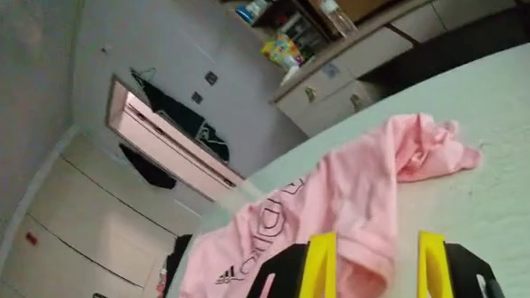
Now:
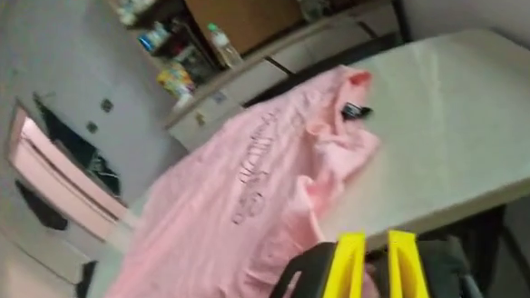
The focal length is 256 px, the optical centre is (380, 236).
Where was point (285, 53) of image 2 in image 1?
[409, 19]
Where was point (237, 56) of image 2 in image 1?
[350, 24]
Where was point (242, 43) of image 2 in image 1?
[357, 9]
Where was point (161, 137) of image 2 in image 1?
[271, 109]
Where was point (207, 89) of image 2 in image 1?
[317, 61]
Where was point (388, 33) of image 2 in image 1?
out of view
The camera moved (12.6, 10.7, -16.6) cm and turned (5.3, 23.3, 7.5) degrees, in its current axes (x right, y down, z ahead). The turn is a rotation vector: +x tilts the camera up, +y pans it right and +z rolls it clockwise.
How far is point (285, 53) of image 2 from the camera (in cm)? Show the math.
In image 1: (409, 19)
Lens distortion: too large to triangulate
Estimated depth ≈ 99.5 cm
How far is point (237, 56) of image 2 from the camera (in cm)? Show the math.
In image 1: (350, 24)
Lens distortion: too large to triangulate
Estimated depth ≈ 102.7 cm
